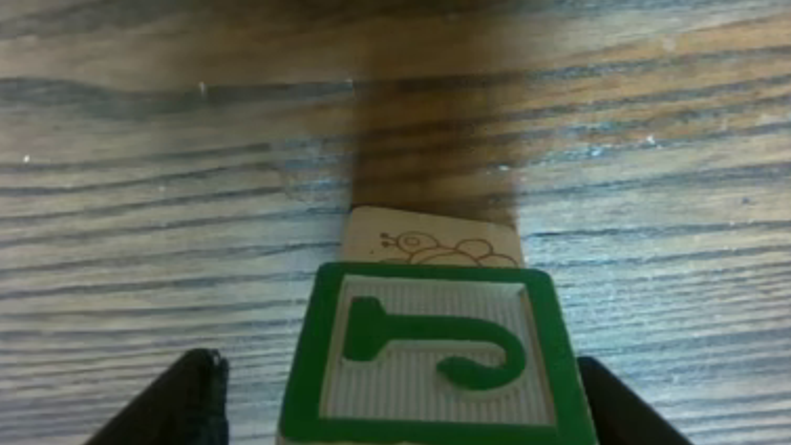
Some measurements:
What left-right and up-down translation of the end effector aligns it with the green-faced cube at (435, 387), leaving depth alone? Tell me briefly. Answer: Move the gripper 3 millimeters to the right and 16 millimeters up.
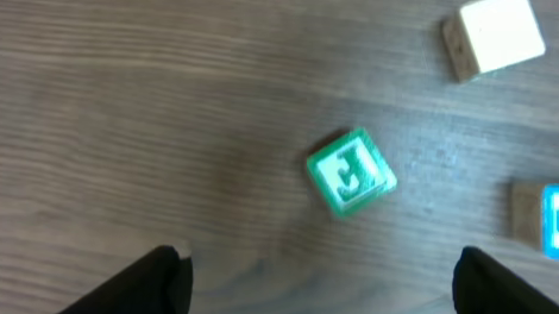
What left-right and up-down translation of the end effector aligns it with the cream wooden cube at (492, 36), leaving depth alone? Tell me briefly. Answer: Move the gripper 81 millimeters to the right and 36 millimeters up.
